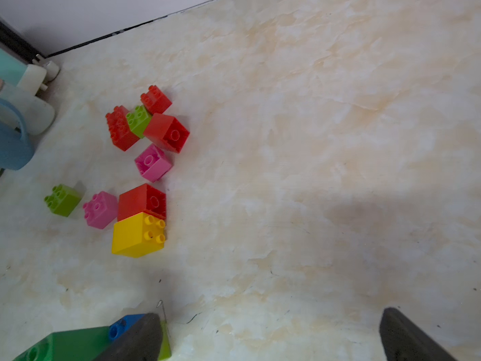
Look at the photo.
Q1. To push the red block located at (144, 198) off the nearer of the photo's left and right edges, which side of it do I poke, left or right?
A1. right

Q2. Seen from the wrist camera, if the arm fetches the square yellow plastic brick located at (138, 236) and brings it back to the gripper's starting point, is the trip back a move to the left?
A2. no

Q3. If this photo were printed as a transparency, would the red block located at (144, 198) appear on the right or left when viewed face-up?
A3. left

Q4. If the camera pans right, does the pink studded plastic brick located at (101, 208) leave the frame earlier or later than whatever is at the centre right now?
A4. earlier

